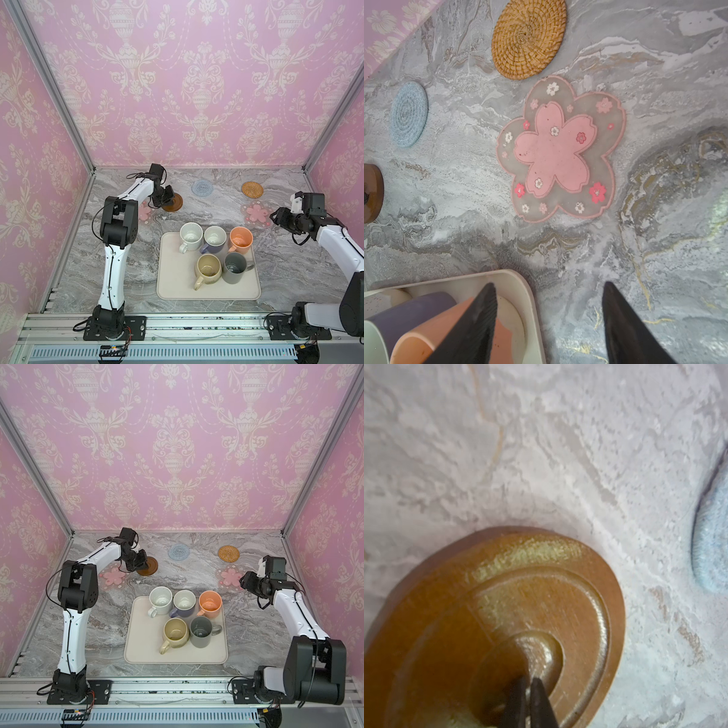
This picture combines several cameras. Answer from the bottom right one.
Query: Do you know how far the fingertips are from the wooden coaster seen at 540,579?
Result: 0.047 m
